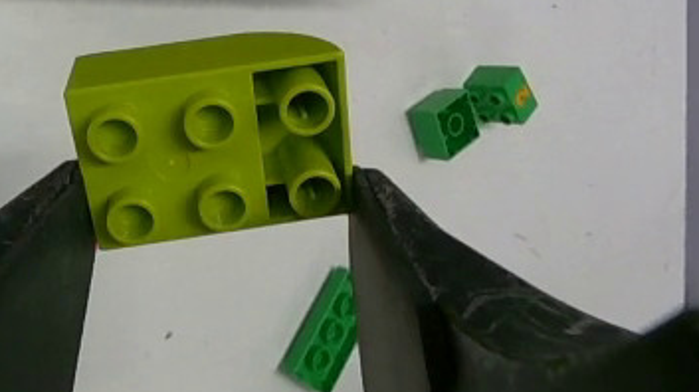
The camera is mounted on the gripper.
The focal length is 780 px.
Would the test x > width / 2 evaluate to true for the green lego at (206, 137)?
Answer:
No
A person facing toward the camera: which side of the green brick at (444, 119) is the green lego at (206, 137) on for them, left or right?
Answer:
Right
